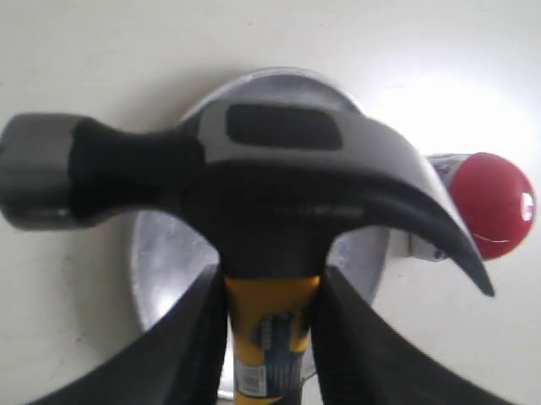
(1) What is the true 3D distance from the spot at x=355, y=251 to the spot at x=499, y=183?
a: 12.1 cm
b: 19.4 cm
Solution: a
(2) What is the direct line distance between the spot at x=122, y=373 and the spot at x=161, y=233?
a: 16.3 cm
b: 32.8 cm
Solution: a
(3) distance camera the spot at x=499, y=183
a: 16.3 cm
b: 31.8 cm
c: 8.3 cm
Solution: b
